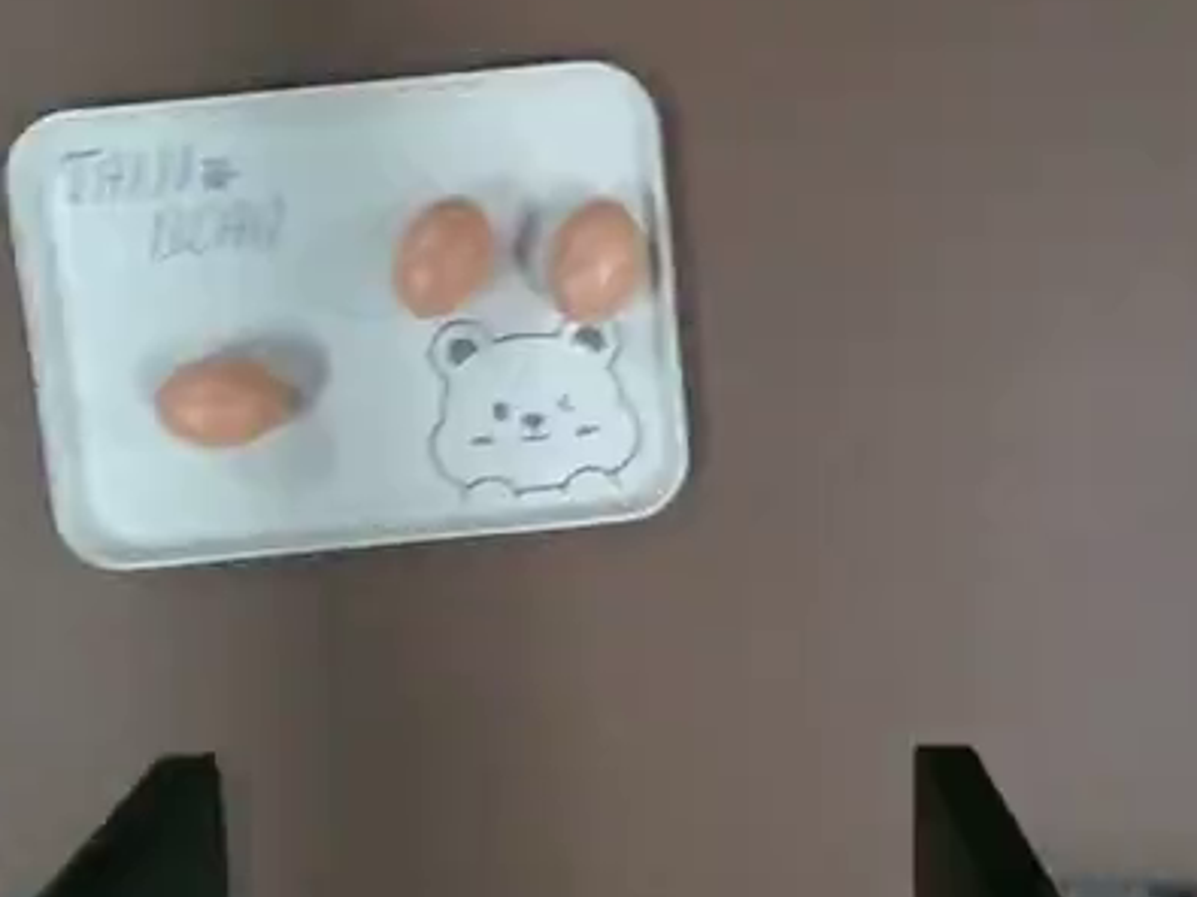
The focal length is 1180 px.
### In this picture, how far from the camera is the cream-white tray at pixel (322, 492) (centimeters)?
approx. 57.6 cm

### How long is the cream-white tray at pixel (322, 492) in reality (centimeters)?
approx. 31.6 cm

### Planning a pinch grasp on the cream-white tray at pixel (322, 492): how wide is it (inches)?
approx. 8.8 in

